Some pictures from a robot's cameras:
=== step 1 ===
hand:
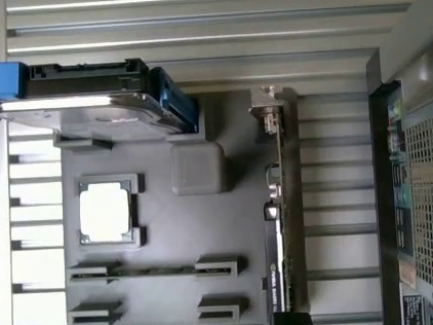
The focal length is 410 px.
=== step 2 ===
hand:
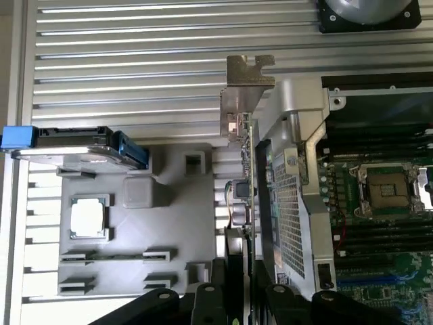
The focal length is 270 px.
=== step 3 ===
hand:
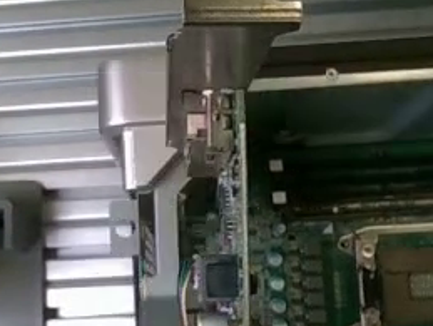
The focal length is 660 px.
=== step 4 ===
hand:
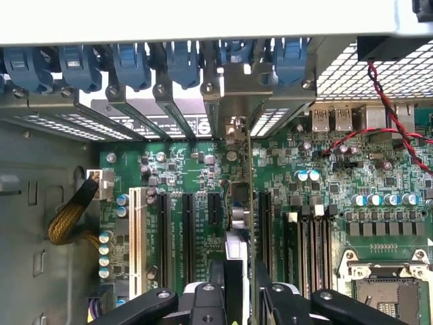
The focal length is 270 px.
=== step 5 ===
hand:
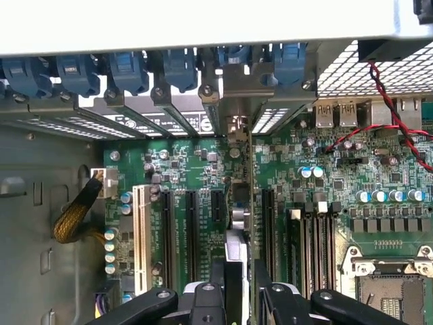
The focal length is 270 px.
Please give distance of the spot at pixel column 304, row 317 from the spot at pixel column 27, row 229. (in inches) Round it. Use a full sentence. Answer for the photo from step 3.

The distance of the spot at pixel column 304, row 317 from the spot at pixel column 27, row 229 is about 7in.

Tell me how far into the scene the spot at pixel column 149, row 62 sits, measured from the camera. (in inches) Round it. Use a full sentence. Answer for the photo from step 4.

In camera coordinates, the spot at pixel column 149, row 62 has a depth of 4in.

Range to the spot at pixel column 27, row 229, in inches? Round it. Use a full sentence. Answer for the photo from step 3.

The camera depth at the spot at pixel column 27, row 229 is 17in.

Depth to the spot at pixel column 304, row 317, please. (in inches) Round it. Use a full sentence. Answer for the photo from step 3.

The spot at pixel column 304, row 317 appears at a camera distance of 16in.

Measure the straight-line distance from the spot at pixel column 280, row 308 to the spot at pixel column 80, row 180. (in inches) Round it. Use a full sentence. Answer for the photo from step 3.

A string stretched from the spot at pixel column 280, row 308 to the spot at pixel column 80, row 180 would measure 6in.

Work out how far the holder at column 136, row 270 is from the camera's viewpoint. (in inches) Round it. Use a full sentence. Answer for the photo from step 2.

The camera is separated from the holder at column 136, row 270 by 14in.

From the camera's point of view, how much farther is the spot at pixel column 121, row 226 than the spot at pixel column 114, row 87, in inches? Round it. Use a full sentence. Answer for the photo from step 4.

The spot at pixel column 121, row 226 is more remote from the camera than the spot at pixel column 114, row 87 by 4in.

